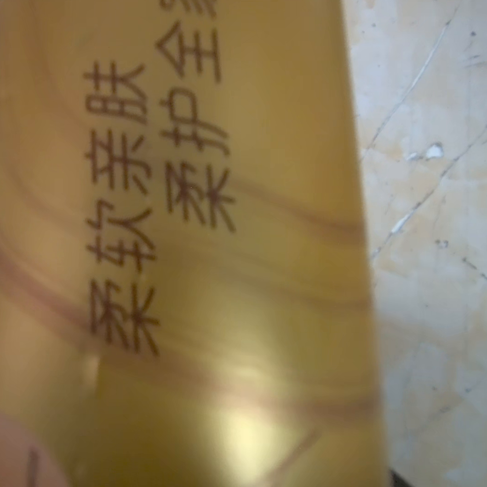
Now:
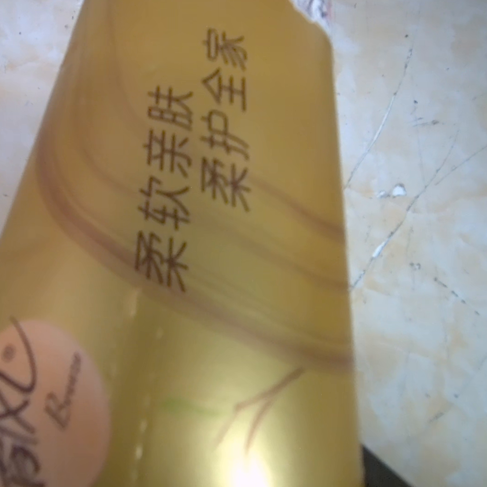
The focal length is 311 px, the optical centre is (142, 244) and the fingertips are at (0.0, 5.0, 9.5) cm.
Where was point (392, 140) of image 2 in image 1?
[434, 86]
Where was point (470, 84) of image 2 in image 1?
out of view
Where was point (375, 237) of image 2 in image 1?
[398, 208]
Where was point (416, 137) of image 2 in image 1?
[467, 82]
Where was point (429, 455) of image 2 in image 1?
[427, 450]
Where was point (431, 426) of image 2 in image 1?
[434, 420]
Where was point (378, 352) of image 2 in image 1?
[384, 340]
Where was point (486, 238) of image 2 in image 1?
out of view
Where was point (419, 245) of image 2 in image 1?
[450, 219]
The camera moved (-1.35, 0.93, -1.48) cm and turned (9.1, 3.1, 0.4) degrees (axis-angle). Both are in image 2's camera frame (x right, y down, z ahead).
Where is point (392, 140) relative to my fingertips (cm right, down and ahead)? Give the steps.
Same point in image 1: (434, 86)
Lens distortion: small
Without the rotation = (434, 86) rotated by (-9.1, -3.1, -0.4) degrees = (387, 148)
Parallax in y = 148 - 140 = 8 px, too small to triangulate
Depth by eye ≈ 15.9 cm
Right of the camera ≈ 12.8 cm
Down from the camera ≈ -5.0 cm
From the fingertips = (right, down, depth) - fingertips = (12.8, -5.0, 15.9) - (0.0, 5.0, 9.5) = (12.8, -10.0, 6.4) cm
Between the fingers? no
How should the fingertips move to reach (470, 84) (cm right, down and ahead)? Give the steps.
Same point in image 1: out of view, so can't triangulate
Depth by eye ≈ 17.0 cm
Right of the camera ≈ 18.0 cm
Down from the camera ≈ -8.3 cm
From the fingertips = (right, down, depth) - fingertips = (18.0, -8.3, 17.0) - (0.0, 5.0, 9.5) = (18.0, -13.3, 7.5) cm
Between the fingers? no
